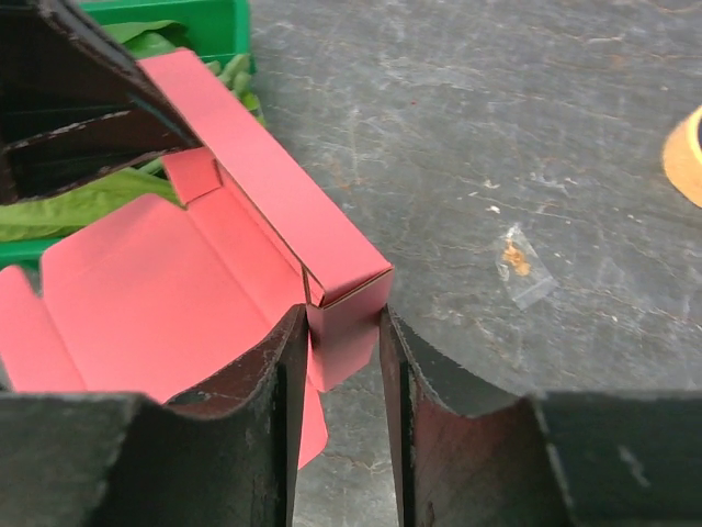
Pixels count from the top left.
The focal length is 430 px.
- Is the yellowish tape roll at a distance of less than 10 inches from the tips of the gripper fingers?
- No.
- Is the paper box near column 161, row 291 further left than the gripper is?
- Yes.
